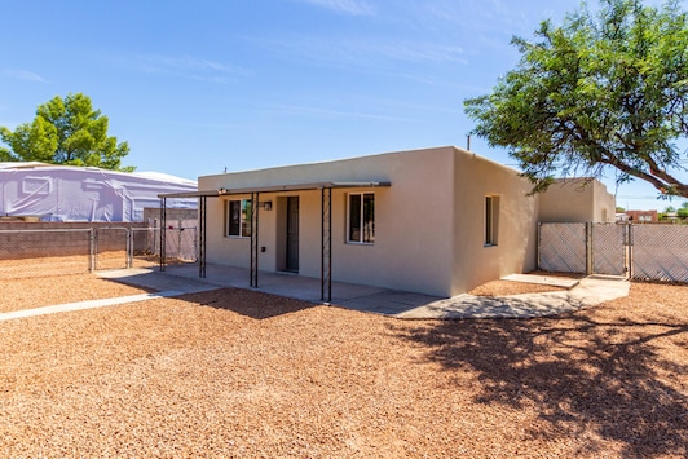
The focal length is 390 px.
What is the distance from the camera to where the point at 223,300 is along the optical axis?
815cm

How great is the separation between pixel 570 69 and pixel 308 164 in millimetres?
6657

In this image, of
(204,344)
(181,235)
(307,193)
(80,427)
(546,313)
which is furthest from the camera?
(181,235)

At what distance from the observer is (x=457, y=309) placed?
282 inches

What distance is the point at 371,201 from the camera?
9.49 meters

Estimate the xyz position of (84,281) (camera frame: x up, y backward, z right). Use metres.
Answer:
(-1.34, -10.76, -6.77)

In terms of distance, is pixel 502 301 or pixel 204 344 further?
pixel 502 301

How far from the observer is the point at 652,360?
463 centimetres

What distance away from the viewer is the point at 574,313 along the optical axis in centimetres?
699

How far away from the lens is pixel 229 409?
357 cm

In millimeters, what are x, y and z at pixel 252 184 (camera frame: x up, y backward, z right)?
(1458, -12452, -2859)

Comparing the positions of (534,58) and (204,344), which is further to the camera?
(534,58)

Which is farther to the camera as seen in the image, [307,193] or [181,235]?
[181,235]

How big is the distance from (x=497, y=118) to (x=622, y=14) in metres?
2.85

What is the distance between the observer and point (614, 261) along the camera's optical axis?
1139 centimetres

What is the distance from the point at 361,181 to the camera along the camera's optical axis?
31.4 ft

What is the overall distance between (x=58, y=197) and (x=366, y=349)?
18752 mm

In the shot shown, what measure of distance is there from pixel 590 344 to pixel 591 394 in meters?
1.84

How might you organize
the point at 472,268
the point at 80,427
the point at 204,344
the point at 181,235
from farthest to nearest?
the point at 181,235
the point at 472,268
the point at 204,344
the point at 80,427

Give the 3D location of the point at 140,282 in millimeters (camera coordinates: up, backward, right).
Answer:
(-1359, -10551, -5265)

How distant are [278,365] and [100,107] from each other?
2871 centimetres

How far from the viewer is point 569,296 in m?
8.41

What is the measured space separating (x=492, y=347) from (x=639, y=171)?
4.58m
